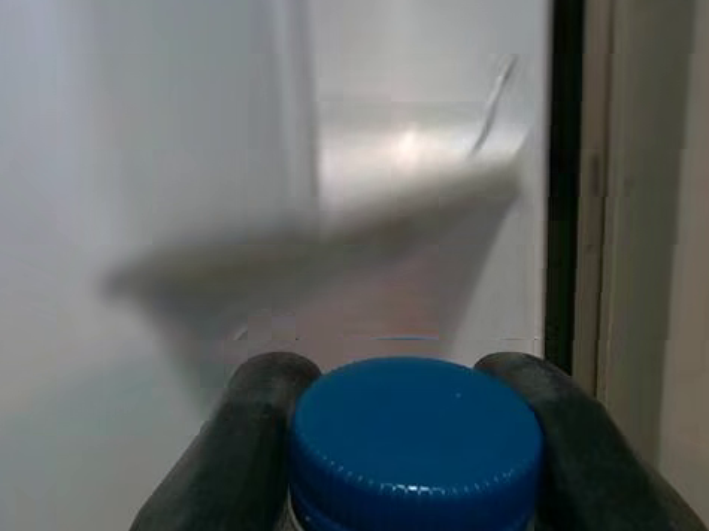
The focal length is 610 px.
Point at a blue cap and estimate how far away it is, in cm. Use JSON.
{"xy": [414, 451], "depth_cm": 6.4}
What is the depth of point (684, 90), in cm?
81.2
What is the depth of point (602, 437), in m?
0.069
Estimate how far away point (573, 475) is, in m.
0.064
